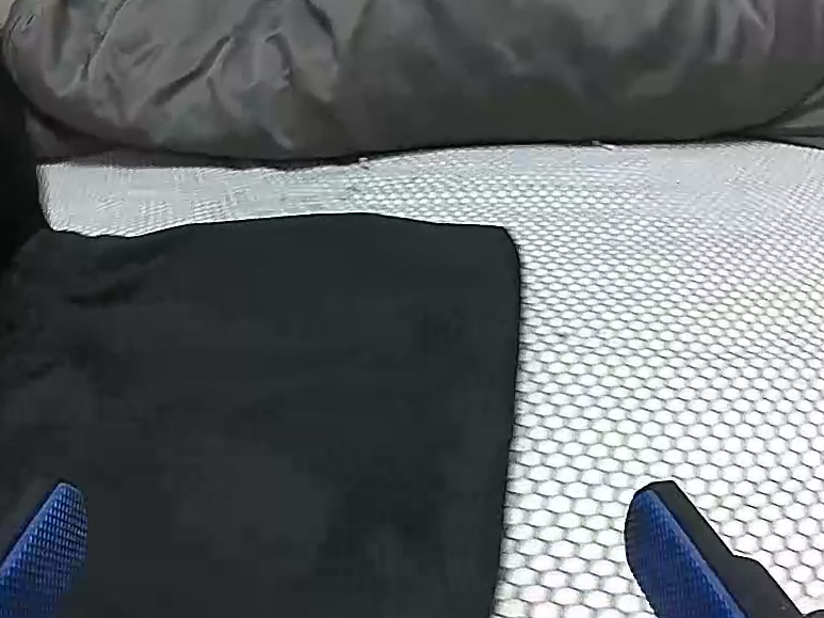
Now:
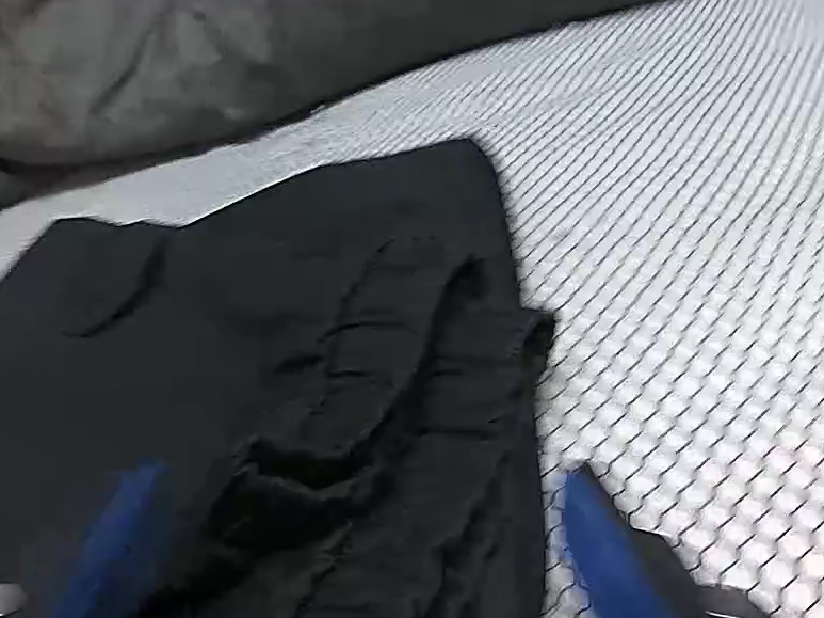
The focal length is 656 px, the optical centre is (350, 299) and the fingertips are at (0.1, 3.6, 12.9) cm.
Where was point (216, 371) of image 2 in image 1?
[217, 374]
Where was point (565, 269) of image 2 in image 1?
[562, 363]
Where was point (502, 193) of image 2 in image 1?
[522, 283]
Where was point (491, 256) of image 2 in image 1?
[501, 338]
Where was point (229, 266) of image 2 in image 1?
[249, 280]
